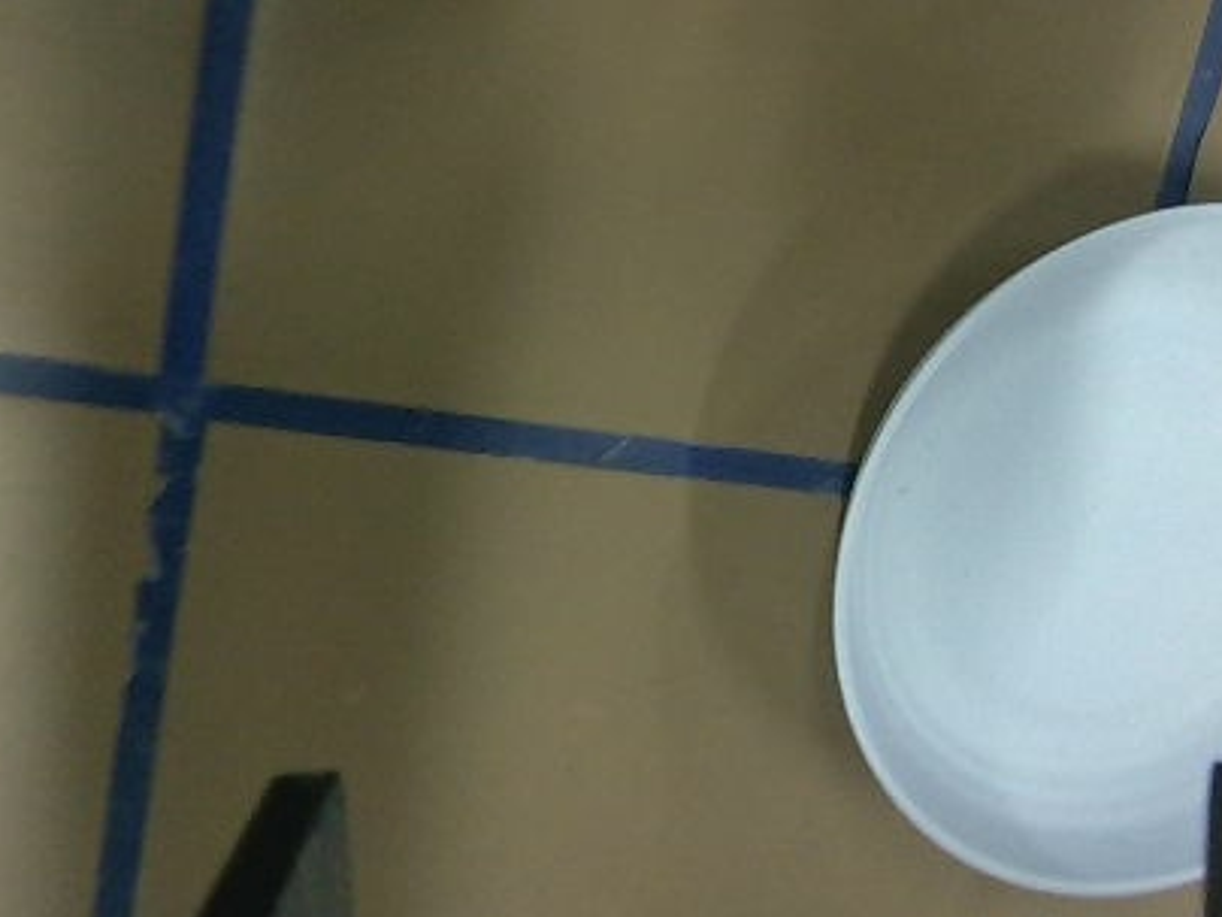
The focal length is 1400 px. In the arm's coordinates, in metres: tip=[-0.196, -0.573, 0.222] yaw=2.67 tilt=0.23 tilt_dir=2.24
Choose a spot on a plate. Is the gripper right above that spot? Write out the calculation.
Plate: pixel (1172, 506)
Going straight down, the gripper lands at: (544, 364)
Error right in the image ≈ 0.183 m
Error up in the image ≈ -0.060 m
Image right, in the arm's axes = (cos(yaw), sin(yaw)) = (cos(2.67), sin(2.67)) = (-0.891, 0.454)
Image up, in the arm's axes = (-sin(yaw), cos(yaw)) = (-0.454, -0.891)
Move = error right · image right + error up · image up = 0.183 · (-0.891, 0.454) + (-0.060) · (-0.454, -0.891) = (-0.136, 0.137) m
Target = tip + move = (-0.196, -0.573) + (-0.136, 0.137) = (-0.332, -0.436) m
Distance to move = √((-0.136)² + 0.137²) = 0.193 m
Lined up (within 0.02 m)? 0.193 ≥ 0.02, so no
